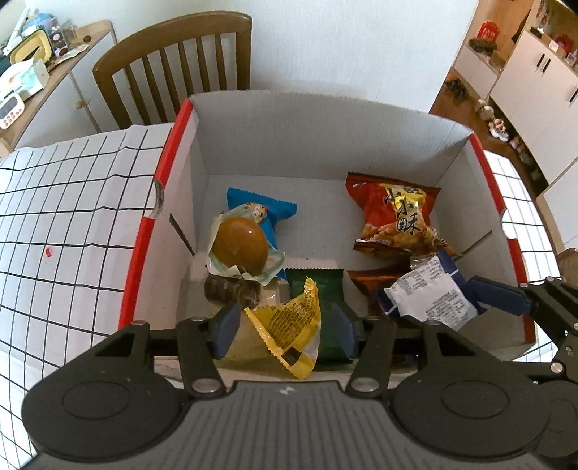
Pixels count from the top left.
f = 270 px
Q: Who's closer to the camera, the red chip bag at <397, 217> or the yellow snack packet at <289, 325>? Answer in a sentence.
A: The yellow snack packet is closer.
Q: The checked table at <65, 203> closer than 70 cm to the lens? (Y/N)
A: Y.
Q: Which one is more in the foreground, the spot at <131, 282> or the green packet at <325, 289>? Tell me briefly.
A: Looks like the spot at <131, 282>.
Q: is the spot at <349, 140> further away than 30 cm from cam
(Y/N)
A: N.
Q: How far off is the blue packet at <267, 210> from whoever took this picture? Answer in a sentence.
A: I'd estimate 23.4 cm.
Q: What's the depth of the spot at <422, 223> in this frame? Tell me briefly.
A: About 20.9 cm.
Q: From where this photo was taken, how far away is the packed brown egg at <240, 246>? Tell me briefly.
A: About 18.9 cm.
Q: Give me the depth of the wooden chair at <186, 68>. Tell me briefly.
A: Roughly 64.7 cm.
